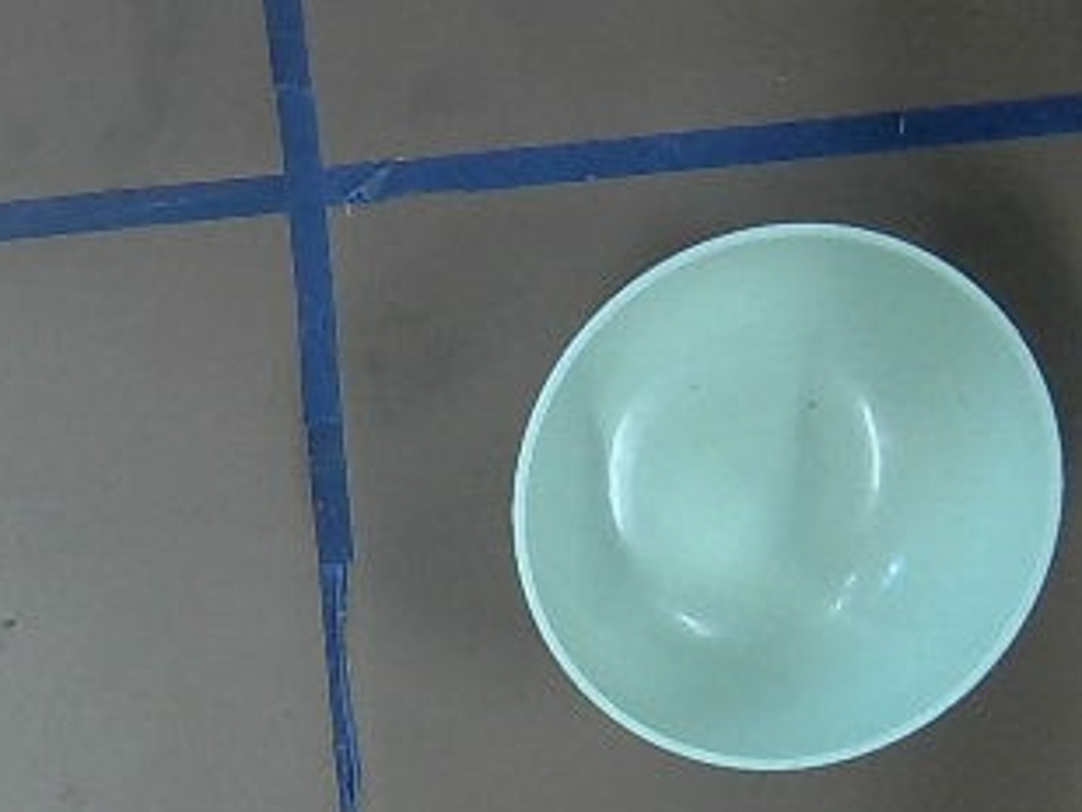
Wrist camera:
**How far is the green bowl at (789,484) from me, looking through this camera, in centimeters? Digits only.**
45.2

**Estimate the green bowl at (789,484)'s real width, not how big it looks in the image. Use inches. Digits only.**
5.3

